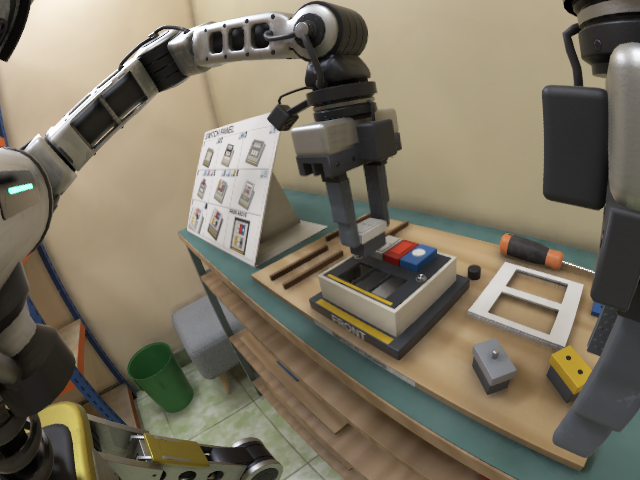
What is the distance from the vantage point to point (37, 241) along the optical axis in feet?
0.74

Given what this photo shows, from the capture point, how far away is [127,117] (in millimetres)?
352

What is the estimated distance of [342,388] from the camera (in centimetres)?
46.0

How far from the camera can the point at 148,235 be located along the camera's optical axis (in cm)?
121.8

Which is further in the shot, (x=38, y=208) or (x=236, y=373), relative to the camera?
(x=236, y=373)

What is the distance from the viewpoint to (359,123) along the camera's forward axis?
0.27 metres

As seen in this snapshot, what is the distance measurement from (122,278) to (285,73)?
43.26 inches

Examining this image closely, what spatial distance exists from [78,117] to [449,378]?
548 millimetres

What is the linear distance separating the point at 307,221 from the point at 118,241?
0.95m

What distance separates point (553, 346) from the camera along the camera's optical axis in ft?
0.77

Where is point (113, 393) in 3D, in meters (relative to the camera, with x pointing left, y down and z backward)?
(1.037, 0.771, -1.149)

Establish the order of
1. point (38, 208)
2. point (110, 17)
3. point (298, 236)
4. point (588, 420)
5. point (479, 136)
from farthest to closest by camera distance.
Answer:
point (110, 17)
point (298, 236)
point (479, 136)
point (38, 208)
point (588, 420)

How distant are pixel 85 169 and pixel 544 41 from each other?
1.47 meters

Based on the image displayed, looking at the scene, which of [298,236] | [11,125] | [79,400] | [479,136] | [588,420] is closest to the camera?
[588,420]

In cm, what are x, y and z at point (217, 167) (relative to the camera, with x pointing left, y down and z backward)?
(25.9, -18.3, -72.7)

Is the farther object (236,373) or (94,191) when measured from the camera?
(236,373)

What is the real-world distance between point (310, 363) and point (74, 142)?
52.4 cm

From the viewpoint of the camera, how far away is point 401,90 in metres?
0.54

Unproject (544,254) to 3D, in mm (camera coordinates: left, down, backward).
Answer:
(-311, 20, -342)

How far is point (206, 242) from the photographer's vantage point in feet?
2.43

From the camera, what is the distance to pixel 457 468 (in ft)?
0.94

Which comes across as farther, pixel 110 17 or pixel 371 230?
pixel 110 17

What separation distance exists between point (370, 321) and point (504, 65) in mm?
435
